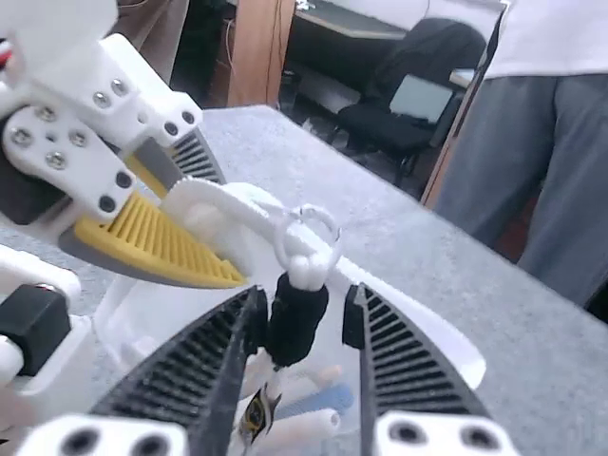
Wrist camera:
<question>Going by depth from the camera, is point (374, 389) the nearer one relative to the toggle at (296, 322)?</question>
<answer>yes</answer>
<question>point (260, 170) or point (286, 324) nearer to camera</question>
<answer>point (286, 324)</answer>
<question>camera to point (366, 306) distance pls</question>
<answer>4.6 inches</answer>
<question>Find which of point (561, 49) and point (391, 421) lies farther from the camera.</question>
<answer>point (561, 49)</answer>
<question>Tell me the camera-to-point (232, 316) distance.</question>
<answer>4.4 inches</answer>
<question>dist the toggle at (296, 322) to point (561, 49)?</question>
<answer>31.9 inches</answer>
